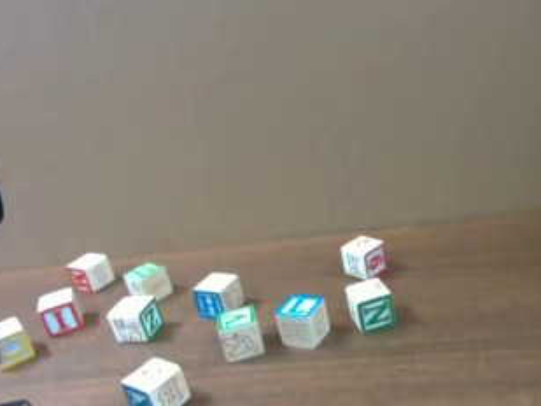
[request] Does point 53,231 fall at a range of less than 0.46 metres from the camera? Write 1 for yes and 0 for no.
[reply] 0
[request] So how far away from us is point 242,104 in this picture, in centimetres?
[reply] 61.2 centimetres
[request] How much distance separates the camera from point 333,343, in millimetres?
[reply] 440 millimetres
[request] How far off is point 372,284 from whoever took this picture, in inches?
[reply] 17.8 inches
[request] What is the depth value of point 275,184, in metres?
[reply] 0.639 metres
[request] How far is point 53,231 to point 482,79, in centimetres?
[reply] 51.8 centimetres
